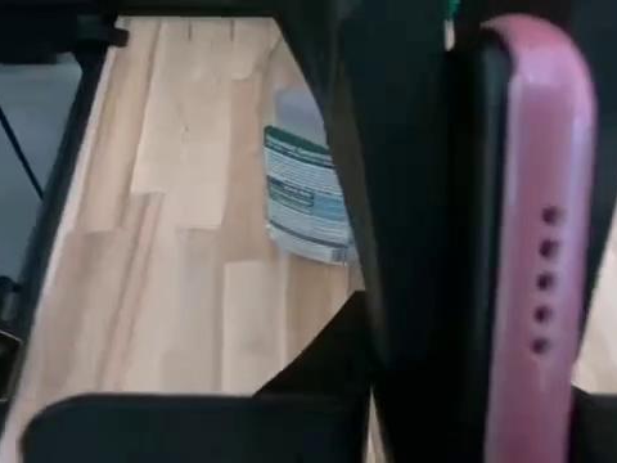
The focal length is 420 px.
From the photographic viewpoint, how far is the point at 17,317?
32.9cm

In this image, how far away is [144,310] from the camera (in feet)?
1.10

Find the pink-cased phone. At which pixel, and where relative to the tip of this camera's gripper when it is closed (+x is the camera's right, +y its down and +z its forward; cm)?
(537, 232), offset (0.4, -1.9, -6.5)

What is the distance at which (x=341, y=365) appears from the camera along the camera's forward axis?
65mm

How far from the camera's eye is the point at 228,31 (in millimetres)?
522

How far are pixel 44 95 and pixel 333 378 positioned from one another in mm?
508

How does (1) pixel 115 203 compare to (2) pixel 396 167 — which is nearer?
(2) pixel 396 167

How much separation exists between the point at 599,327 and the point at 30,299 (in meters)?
0.46

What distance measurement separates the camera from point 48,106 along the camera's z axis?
448 millimetres

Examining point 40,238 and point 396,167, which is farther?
point 40,238

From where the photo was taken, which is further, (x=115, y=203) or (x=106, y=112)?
(x=106, y=112)

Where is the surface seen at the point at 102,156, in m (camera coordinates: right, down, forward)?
(-0.195, -0.072, 0.415)

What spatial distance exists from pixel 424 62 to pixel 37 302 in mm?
376

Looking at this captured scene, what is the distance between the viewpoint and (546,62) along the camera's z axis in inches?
1.56

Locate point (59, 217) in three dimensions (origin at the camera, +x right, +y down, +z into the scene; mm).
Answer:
(-214, -12, 379)

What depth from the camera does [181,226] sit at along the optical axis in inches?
14.75

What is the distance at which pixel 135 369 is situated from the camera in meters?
0.31

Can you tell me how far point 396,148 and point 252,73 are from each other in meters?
0.47
